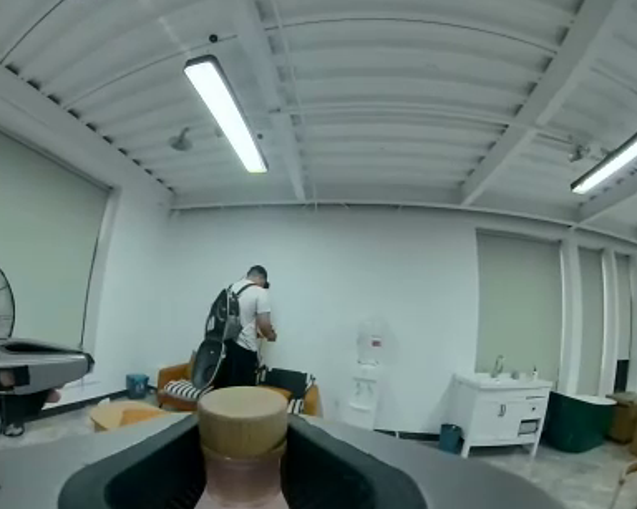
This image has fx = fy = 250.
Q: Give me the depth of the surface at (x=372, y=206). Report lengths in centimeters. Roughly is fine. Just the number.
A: 319
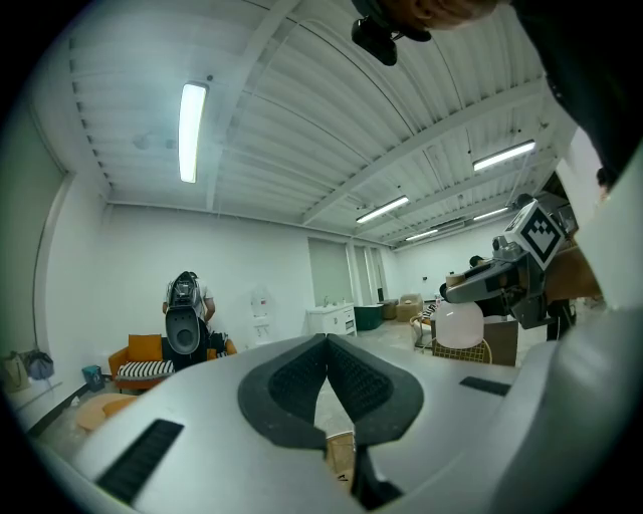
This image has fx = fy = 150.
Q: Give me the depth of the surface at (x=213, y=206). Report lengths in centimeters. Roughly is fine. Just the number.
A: 220
